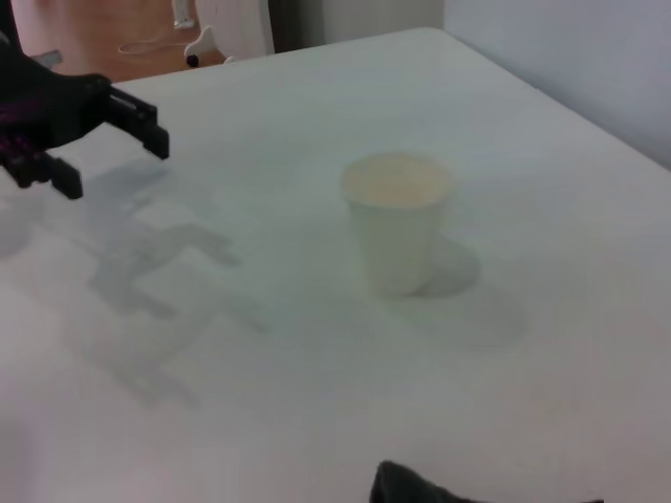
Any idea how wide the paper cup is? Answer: It's about 5.6 cm across.
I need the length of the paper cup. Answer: Somewhere around 9.6 cm.
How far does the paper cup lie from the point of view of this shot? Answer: 42.6 cm or so.
